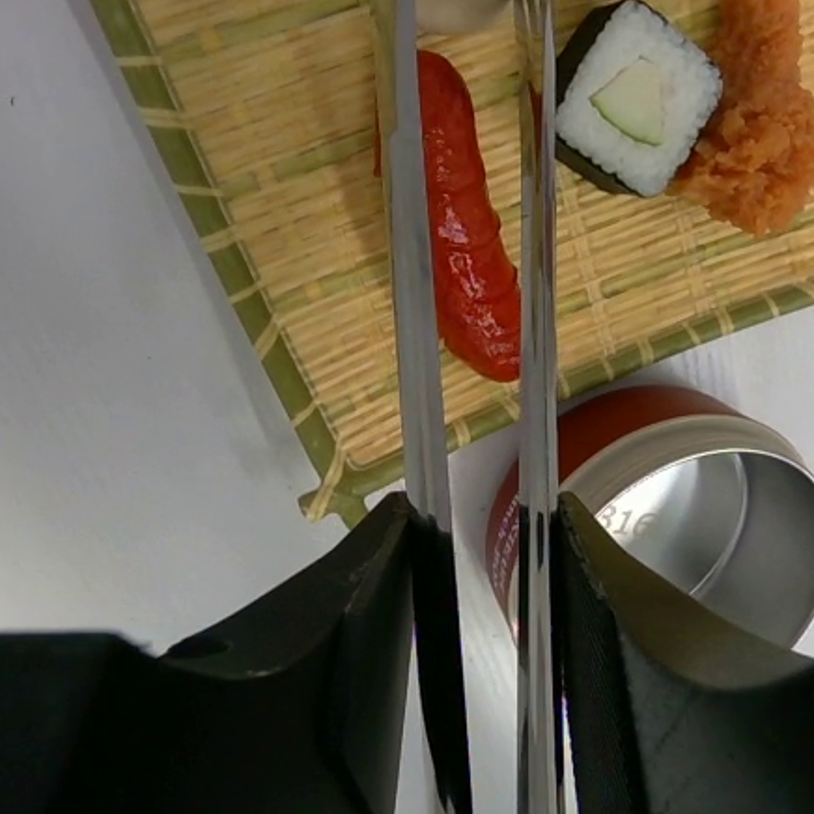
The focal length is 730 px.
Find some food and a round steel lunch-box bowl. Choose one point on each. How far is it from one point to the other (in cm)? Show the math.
Food: pixel (639, 88), depth: about 19.5 cm
Round steel lunch-box bowl: pixel (697, 490), depth: about 28.3 cm
Offset across the image: about 12.4 cm
Depth offset = 28.3 - 19.5 = 8.8 cm
Distance = sqrt(offset across the image^2 + depth offset^2) = sqrt(12.4^2 + 8.8^2) = 15.2 cm
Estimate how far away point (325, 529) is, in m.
0.252
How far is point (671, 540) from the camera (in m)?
0.291
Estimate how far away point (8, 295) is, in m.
0.197
